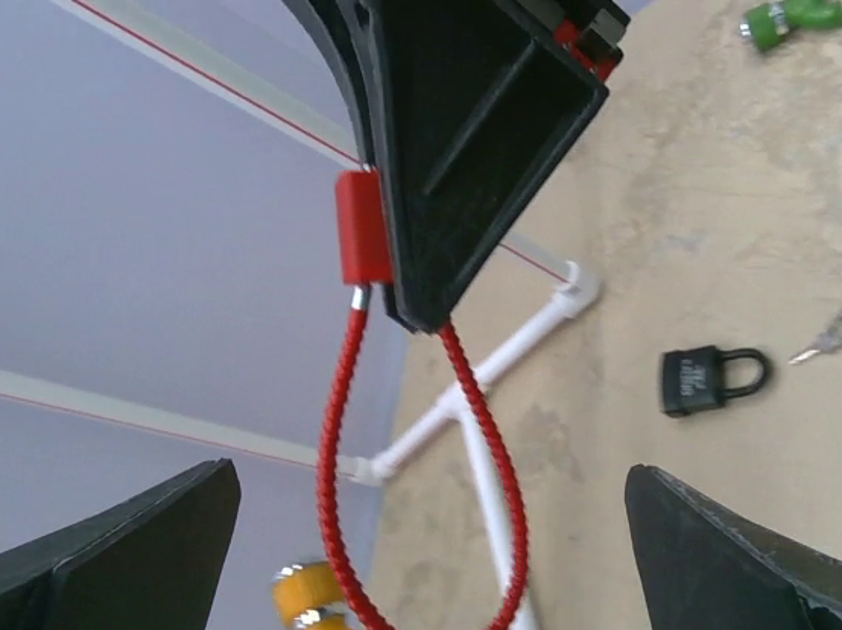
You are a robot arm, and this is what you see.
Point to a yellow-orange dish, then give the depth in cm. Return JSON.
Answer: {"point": null, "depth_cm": null}
Planning a pinch grasp: is the black padlock narrower than the 6.7 cm finger gap? Return JSON.
Answer: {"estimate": true}
